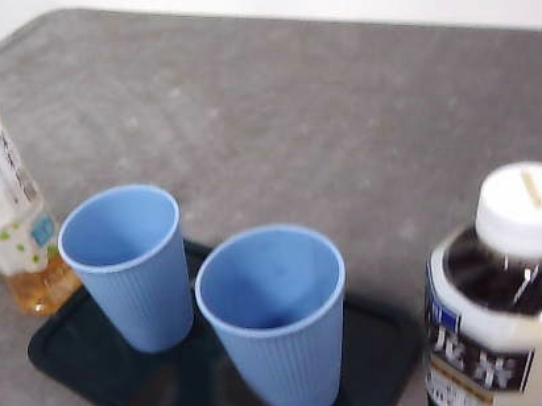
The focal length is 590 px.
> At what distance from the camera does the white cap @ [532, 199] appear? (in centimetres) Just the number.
20.2
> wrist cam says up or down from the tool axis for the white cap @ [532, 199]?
up
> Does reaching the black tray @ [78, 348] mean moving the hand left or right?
left
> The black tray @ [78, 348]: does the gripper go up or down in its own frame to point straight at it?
down
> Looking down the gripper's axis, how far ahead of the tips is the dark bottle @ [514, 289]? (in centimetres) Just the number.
8.4
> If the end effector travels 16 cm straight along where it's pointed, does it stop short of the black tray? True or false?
True
